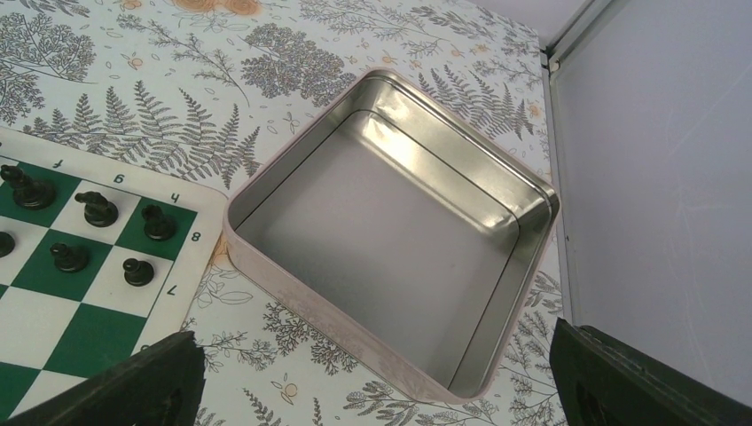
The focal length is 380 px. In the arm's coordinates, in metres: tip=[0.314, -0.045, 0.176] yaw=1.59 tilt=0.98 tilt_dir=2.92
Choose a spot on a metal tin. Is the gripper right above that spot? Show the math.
Metal tin: pixel (390, 219)
Going straight down, the gripper lands at: (300, 392)
Gap right in the picture: about 0.059 m
Gap up in the picture: about 0.128 m
Picture right, in the arm's axes = (cos(yaw), sin(yaw)) = (cos(1.59), sin(1.59)) = (-0.019, 1.000)
Picture up, in the arm's axes = (-sin(yaw), cos(yaw)) = (-1.000, -0.019)
Move = gap right * picture right + gap up * picture up = 0.059 * (-0.019, 1.000) + 0.128 * (-1.000, -0.019) = (-0.129, 0.057) m
New position = tip + move = (0.314, -0.045) + (-0.129, 0.057) = (0.185, 0.012) m
Distance to move = sqrt((-0.129)^2 + 0.057^2) = 0.141 m
Lined up (within 0.02 m)? 0.141 >= 0.02, so no
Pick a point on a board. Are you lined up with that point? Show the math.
Board: pixel (82, 319)
Going straight down, the gripper lands at: (300, 392)
Gap right in the picture: about -0.127 m
Gap up in the picture: about 0.034 m
Picture right, in the arm's axes = (cos(yaw), sin(yaw)) = (cos(1.59), sin(1.59)) = (-0.019, 1.000)
Picture up, in the arm's axes = (-sin(yaw), cos(yaw)) = (-1.000, -0.019)
Move = gap right * picture right + gap up * picture up = -0.127 * (-0.019, 1.000) + 0.034 * (-1.000, -0.019) = (-0.032, -0.128) m
New position = tip + move = (0.314, -0.045) + (-0.032, -0.128) = (0.282, -0.173) m
Distance to move = sqrt((-0.032)^2 + (-0.128)^2) = 0.132 m
Lined up (within 0.02 m)? 0.132 >= 0.02, so no
